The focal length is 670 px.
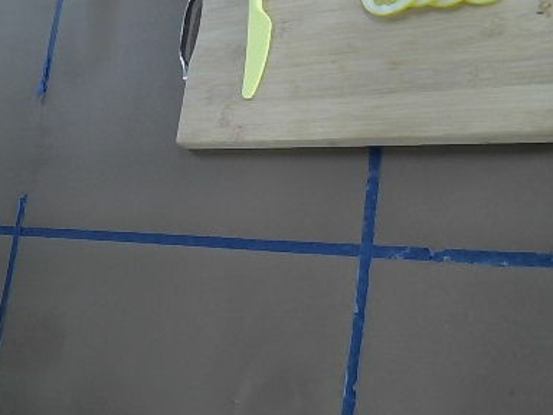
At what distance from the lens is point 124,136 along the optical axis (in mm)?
667

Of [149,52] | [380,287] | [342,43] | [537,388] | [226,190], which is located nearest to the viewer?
[537,388]

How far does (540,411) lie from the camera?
434 millimetres

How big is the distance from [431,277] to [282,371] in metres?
0.138

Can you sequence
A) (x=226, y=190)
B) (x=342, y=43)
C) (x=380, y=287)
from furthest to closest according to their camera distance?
(x=226, y=190) > (x=342, y=43) > (x=380, y=287)

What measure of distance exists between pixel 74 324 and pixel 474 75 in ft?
1.399

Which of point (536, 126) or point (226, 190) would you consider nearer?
point (536, 126)

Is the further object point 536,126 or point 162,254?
point 162,254

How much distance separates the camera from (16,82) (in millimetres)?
769

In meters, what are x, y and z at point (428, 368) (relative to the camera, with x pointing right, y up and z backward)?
(0.107, -0.114, -0.473)

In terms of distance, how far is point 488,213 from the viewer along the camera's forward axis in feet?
1.575

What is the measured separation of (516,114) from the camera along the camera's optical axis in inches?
18.57

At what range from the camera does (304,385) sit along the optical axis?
0.513m

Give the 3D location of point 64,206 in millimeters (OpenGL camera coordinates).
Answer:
(-222, 1, -685)

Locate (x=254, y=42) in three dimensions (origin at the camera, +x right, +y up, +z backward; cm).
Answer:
(-2.0, 14.3, -59.0)

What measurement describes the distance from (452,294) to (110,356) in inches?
12.59

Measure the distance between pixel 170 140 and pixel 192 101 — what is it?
0.047 meters

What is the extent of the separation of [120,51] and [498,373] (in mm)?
484

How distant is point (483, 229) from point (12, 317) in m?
0.482

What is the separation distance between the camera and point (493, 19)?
49.6cm

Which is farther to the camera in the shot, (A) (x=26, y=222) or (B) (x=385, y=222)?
(A) (x=26, y=222)

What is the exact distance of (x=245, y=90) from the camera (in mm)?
586

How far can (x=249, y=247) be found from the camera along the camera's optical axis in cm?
56.6
